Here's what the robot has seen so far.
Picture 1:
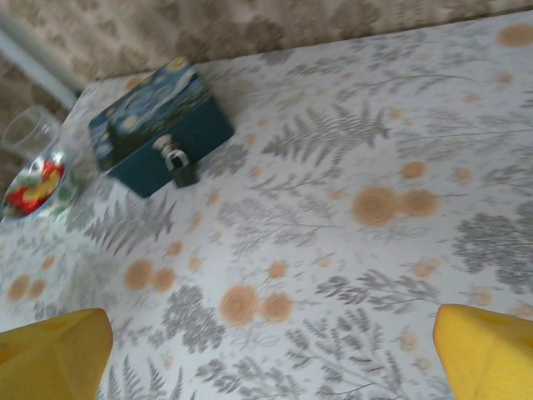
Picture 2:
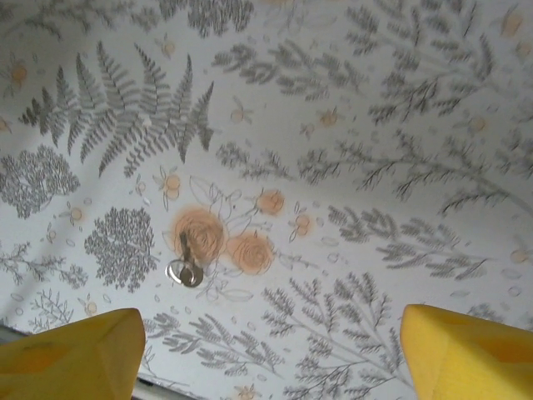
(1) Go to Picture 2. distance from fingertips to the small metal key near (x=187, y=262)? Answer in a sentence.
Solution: The small metal key near (x=187, y=262) lies roughly 15.4 cm from the fingertips.
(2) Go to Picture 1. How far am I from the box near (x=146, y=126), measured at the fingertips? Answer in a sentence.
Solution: Measured at the fingertips, my distance to the box near (x=146, y=126) is 38.2 cm.
